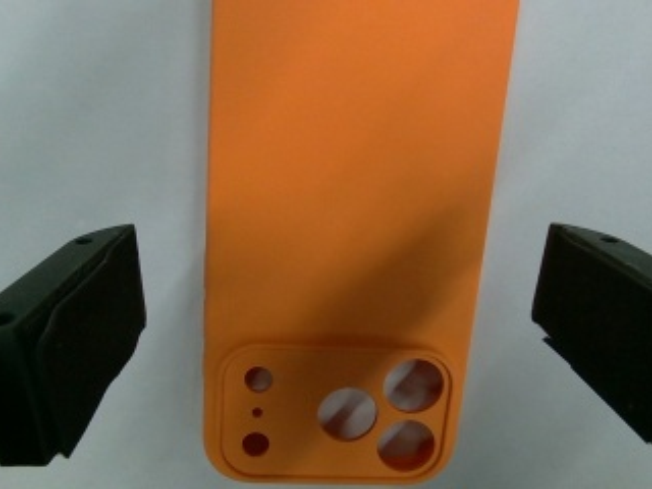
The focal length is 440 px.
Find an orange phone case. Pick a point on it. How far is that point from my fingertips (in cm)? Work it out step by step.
Where the fingertips would meet: at (351, 269), depth ~ 11.2 cm
Orange phone case: at (353, 235), depth ~ 11.8 cm
Ahead = object depth - fingertip depth = 11.8 - 11.2 = 0.6 cm
Right of the fingertips ~ 0.1 cm
Down from the fingertips ~ -0.9 cm
Distance = sqrt(ahead**2 + right**2 + down**2) = sqrt(0.6**2 + 0.1**2 + (-0.9)**2) = 1.1 cm
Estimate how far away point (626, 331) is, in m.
0.068
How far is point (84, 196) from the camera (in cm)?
12.3
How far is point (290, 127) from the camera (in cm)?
11.2
